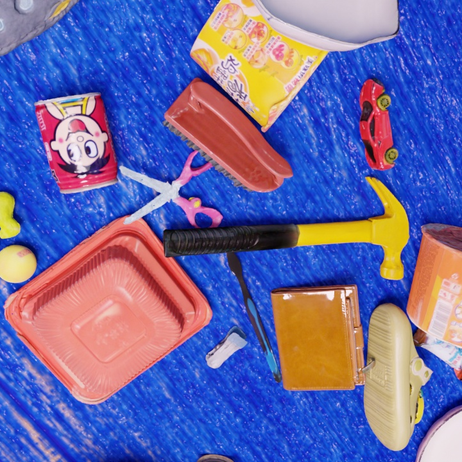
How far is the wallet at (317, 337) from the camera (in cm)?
71.9
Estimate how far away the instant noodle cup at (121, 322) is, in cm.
64.3
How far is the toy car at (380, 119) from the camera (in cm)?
68.9
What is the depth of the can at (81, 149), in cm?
60.4
